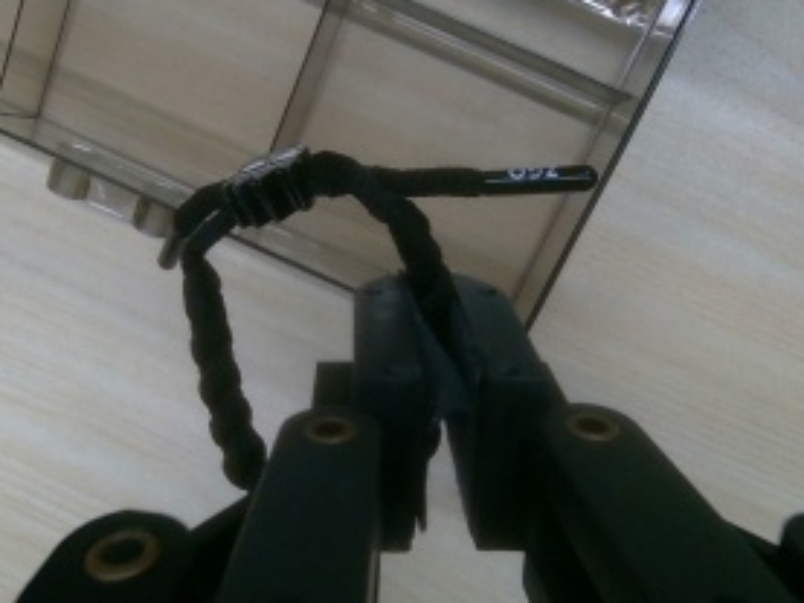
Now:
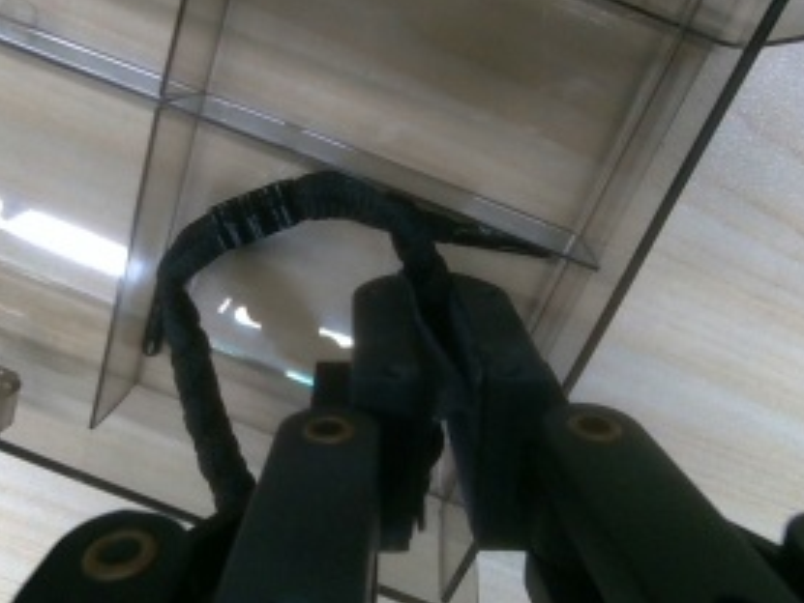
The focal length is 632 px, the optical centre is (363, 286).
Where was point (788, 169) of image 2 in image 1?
[761, 60]
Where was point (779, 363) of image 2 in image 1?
[761, 212]
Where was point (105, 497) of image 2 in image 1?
hidden
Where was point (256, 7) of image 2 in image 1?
out of view
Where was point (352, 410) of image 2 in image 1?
on the gripper
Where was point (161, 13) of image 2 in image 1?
out of view
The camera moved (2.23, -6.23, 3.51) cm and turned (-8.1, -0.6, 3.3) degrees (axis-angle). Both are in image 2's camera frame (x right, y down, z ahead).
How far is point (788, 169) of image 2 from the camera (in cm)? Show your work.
Match in image 1: (761, 60)
Lens distortion: small
Corrected for the turn = (761, 60) rotated by (8.1, 0.6, -3.3) degrees = (780, -74)
Parallax in y = -74 - 169 = -243 px
Pixels from centre = -74 - 286 = -360 px
Depth = (focal length · move down - pixels from centre · move ahead) / parallax = (632 · (-6.23) - (-360) · 3.51) / (-243) = (-3937.36 - (-1263.6)) / (-243) = -2673.76 / (-243) = 11.0 cm
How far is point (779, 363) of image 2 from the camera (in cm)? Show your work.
Match in image 1: (761, 212)
Lens distortion: small
Corrected for the turn = (761, 212) rotated by (8.1, 0.6, -3.3) degrees = (775, 94)
Parallax in y = 94 - 363 = -269 px
Pixels from centre = 94 - 286 = -192 px
Depth = (focal length · move down - pixels from centre · move ahead) / parallax = (632 · (-6.23) - (-192) · 3.51) / (-269) = (-3937.36 - (-673.92)) / (-269) = -3263.44 / (-269) = 12.1 cm
